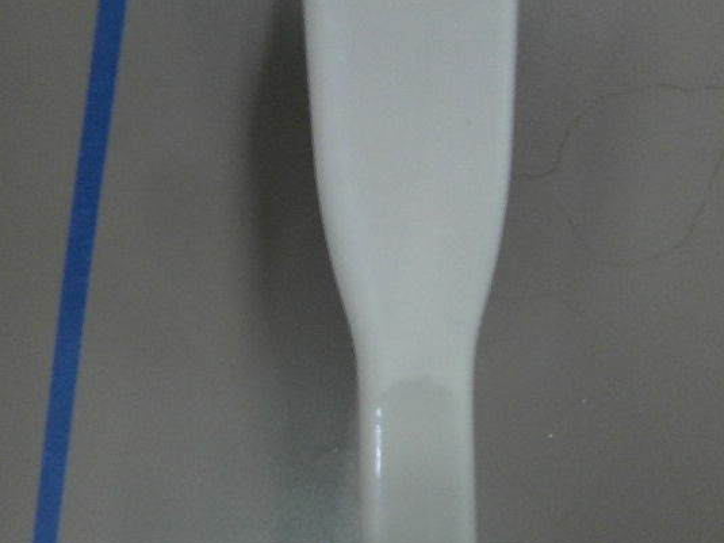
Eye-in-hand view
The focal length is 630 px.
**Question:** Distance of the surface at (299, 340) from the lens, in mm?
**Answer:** approx. 250 mm

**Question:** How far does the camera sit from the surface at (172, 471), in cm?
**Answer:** approx. 26.0 cm

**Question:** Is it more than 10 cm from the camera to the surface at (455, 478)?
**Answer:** yes

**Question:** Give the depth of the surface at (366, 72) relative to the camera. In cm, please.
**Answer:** approx. 12.4 cm

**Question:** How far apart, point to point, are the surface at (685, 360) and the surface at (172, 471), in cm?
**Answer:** approx. 21.5 cm

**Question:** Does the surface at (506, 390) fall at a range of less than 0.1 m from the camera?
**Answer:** no

